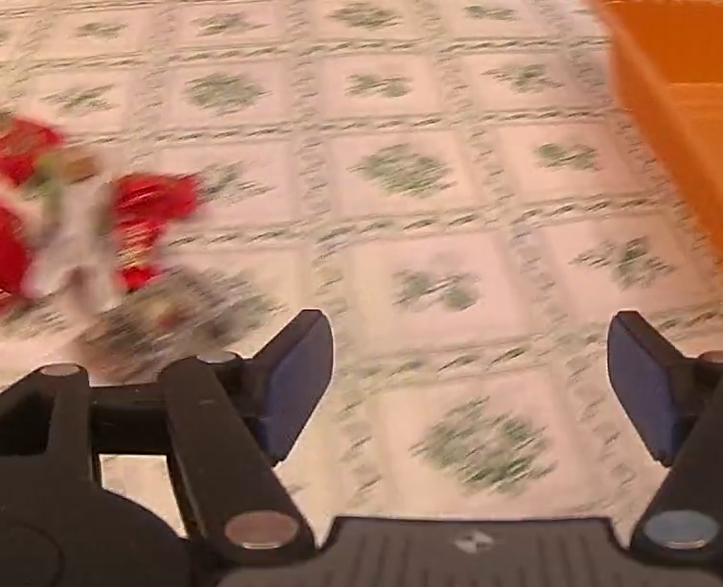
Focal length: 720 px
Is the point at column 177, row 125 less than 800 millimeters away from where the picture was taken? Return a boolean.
True
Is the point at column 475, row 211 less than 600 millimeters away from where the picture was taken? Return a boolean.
True
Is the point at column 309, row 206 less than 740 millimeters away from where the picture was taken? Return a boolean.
True
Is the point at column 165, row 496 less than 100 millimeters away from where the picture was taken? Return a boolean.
False
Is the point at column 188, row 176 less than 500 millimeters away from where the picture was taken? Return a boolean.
True
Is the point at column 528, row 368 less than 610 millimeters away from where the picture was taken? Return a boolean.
True
